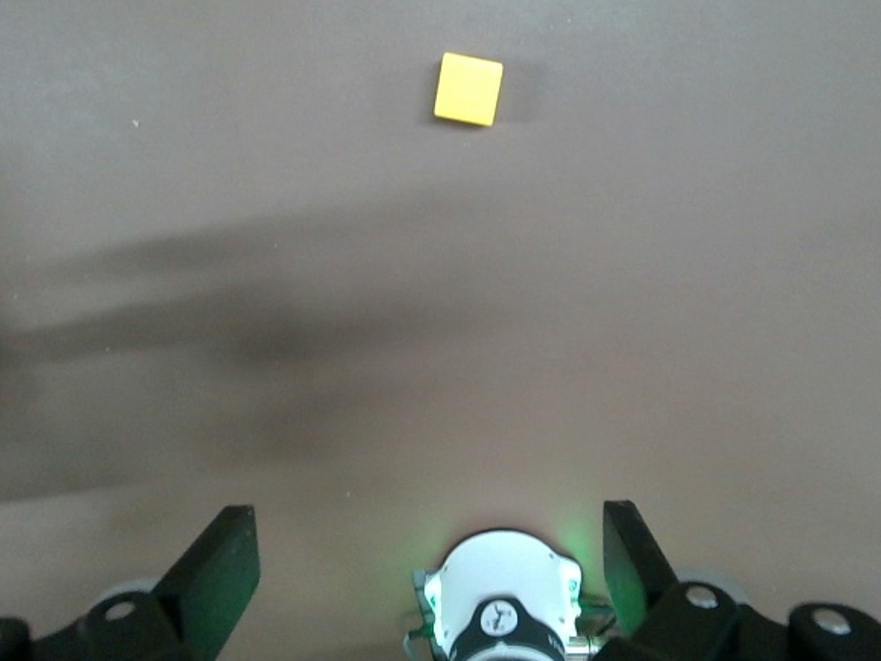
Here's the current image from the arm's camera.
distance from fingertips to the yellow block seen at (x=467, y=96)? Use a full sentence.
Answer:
The gap from the gripper tips to the yellow block seen at (x=467, y=96) is around 40.6 cm.
